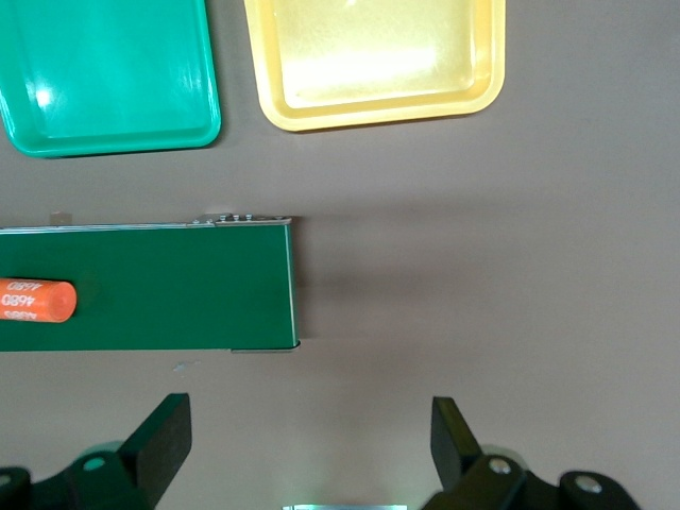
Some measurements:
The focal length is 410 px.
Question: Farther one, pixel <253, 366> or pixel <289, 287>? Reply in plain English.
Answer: Pixel <253, 366>.

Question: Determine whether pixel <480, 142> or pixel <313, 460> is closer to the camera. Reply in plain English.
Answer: Pixel <480, 142> is the nearer one.

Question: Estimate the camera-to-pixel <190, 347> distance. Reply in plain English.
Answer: I'd estimate 490 millimeters.

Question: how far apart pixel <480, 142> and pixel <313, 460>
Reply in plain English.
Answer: Looks like 506 millimeters.

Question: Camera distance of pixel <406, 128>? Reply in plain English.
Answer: Roughly 477 millimeters from the viewpoint.

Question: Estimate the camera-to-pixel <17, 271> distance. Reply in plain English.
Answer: That's 475 millimeters.

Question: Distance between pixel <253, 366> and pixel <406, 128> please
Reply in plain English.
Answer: About 376 millimeters.

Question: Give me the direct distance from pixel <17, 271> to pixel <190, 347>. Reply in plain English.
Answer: About 218 millimeters apart.

